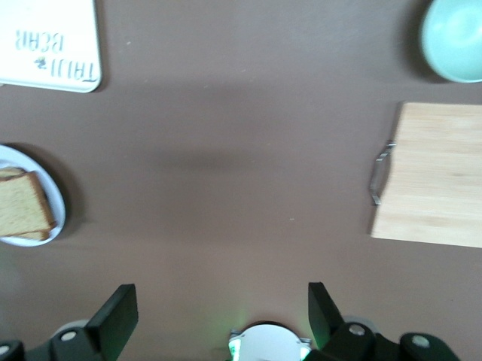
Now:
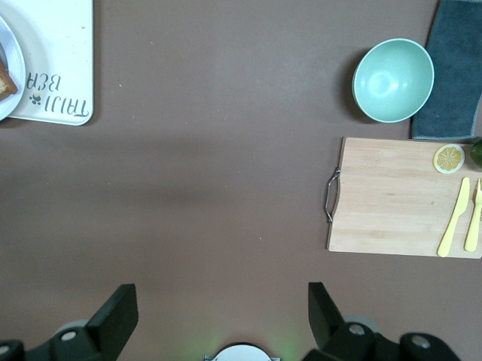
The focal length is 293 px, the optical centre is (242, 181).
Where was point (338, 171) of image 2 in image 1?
[391, 145]
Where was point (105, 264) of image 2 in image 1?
[128, 238]
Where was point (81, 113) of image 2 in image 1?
[89, 78]
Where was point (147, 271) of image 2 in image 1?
[170, 247]
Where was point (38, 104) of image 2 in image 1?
[43, 69]
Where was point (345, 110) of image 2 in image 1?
[408, 66]
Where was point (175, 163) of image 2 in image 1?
[195, 134]
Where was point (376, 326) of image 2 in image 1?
[422, 318]
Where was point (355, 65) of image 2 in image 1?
[427, 2]
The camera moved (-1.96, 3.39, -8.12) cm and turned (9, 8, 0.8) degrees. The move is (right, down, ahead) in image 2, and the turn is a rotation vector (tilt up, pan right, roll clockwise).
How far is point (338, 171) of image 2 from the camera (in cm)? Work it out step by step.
Same point in image 1: (391, 145)
Lens distortion: small
Without the rotation = (391, 145) rotated by (-9, -8, -0.8) degrees = (342, 190)
Shift in y = 190 - 171 = 19 px
Pixels from centre = 190 - 181 = 9 px
Depth = (focal length × move down - pixels from centre × move ahead) / shift = (293 × 3.39 - 9 × (-8.12)) / 19 = (993.27 - (-73.08)) / 19 = 1066.35 / 19 = 56.1 cm
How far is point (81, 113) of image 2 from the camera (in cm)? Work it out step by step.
Same point in image 1: (89, 78)
Lens distortion: small
Without the rotation = (89, 78) rotated by (-9, -8, -0.8) degrees = (39, 123)
Shift in x = 39 - 81 = -42 px
Pixels from centre = 39 - 242 = -203 px
Depth = (focal length × move right - pixels from centre × move ahead) / shift = (293 × (-1.96) - (-203) × (-8.12)) / (-42) = (-574.28 - 1648.36) / (-42) = -2222.64 / (-42) = 52.9 cm
